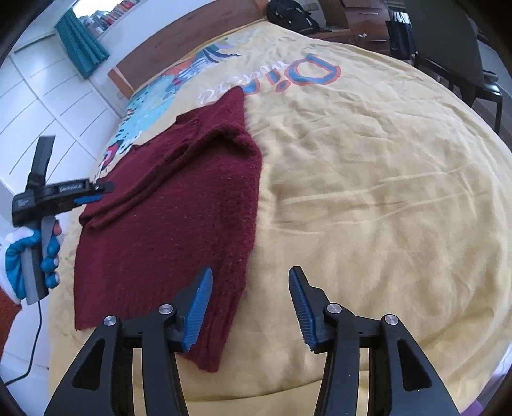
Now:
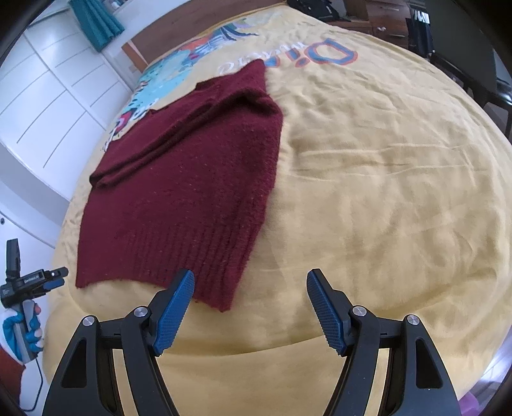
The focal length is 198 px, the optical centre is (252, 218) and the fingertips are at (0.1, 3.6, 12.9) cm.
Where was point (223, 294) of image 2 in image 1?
[210, 360]
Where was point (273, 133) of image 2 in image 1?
[251, 183]
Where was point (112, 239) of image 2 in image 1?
[103, 289]
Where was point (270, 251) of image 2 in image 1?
[253, 315]
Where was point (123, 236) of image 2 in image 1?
[112, 288]
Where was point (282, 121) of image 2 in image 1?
[261, 163]
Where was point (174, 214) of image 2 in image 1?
[158, 271]
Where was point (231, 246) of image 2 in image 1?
[214, 313]
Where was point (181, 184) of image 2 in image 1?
[163, 238]
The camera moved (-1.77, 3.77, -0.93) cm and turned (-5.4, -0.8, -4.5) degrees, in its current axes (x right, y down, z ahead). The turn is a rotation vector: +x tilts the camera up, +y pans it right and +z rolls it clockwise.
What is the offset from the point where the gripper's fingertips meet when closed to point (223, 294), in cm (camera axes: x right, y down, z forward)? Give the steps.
Match in image 1: (210, 360)
Lens distortion: too large to triangulate
Estimated depth ≈ 15.0 cm
Right of the camera ≈ -2.3 cm
Down from the camera ≈ 6.2 cm
From the fingertips = (right, down, depth) - fingertips = (-2.3, 6.2, 15.0) - (0.1, 3.6, 12.9) = (-2.4, 2.6, 2.1) cm
Between the fingers? no
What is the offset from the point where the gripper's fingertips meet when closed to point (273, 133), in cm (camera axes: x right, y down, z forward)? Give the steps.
Match in image 1: (251, 183)
Lens distortion: too large to triangulate
Estimated depth ≈ 19.6 cm
Right of the camera ≈ 2.2 cm
Down from the camera ≈ -9.0 cm
From the fingertips = (right, down, depth) - fingertips = (2.2, -9.0, 19.6) - (0.1, 3.6, 12.9) = (2.1, -12.6, 6.7) cm
Between the fingers? no
